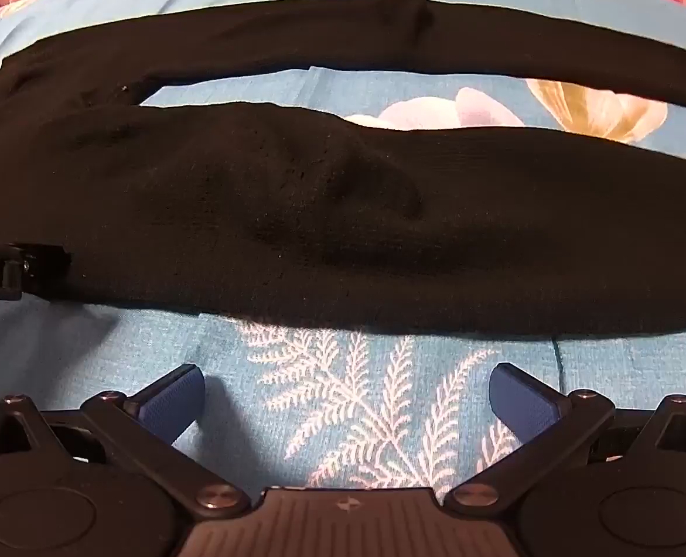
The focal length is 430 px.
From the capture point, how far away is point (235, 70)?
0.28m

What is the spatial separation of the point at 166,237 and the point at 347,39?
199 mm

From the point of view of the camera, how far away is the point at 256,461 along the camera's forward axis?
0.485 ft

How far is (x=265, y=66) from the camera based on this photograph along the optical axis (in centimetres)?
27.9

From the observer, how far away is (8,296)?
0.13 meters

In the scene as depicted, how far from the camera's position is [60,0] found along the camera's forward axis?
43.6 centimetres

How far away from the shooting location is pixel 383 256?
0.17m

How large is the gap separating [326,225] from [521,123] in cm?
14.5

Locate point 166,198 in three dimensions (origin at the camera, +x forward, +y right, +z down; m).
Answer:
(0.192, -0.082, -0.037)

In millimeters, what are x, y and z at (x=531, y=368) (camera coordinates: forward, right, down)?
(161, 74, 36)

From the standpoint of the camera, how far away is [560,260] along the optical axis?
0.17 m

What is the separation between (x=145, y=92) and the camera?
0.919ft

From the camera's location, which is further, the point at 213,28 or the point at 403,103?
the point at 213,28

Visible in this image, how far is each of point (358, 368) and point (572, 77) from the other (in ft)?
0.82

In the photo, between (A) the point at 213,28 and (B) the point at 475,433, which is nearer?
(B) the point at 475,433

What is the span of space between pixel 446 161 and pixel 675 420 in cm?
15.7

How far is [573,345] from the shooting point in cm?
16.4

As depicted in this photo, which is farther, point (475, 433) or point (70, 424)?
point (475, 433)

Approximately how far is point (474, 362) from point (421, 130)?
121 millimetres

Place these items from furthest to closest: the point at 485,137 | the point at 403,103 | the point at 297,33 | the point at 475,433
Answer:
the point at 297,33 → the point at 403,103 → the point at 485,137 → the point at 475,433

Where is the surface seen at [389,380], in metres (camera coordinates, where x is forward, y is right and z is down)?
(0.161, 0.017, 0.038)

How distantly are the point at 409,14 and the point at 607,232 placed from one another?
21.9 centimetres

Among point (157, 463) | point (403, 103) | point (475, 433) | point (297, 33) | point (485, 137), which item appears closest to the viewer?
point (157, 463)
